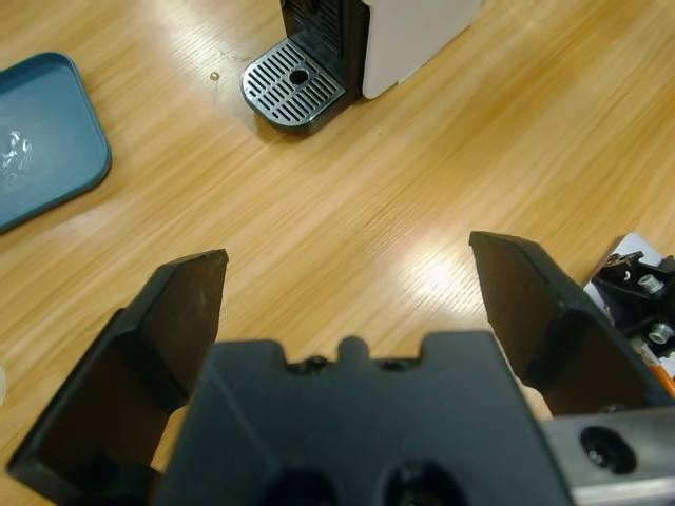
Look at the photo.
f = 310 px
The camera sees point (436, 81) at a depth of 334 millimeters.
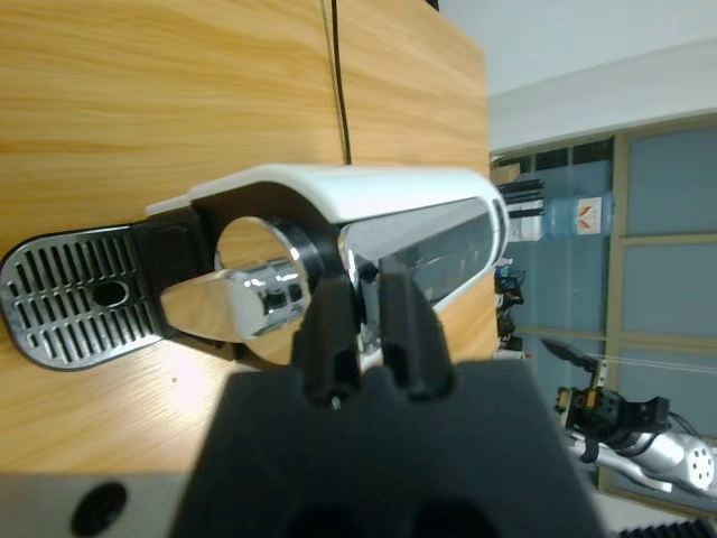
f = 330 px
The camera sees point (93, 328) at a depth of 213 millimeters.
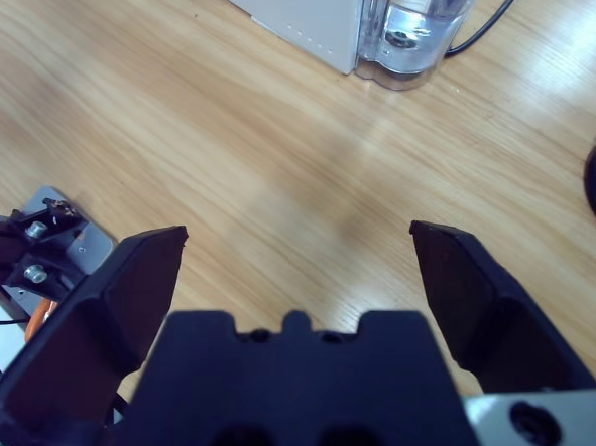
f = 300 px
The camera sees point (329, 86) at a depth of 310 millimeters.
